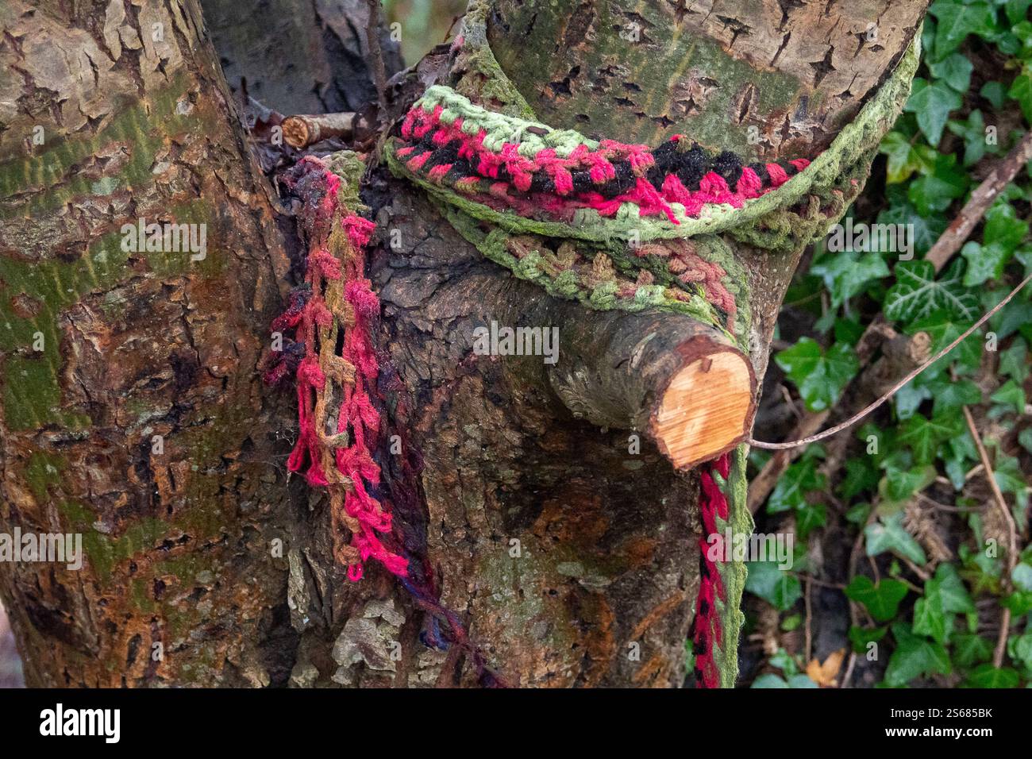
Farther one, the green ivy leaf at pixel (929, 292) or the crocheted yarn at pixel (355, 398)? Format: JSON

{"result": "green ivy leaf"}

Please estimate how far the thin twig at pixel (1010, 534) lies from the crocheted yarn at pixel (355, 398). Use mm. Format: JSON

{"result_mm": 542}

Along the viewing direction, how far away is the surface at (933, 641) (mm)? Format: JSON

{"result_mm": 1080}

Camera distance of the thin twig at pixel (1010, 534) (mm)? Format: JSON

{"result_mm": 1069}

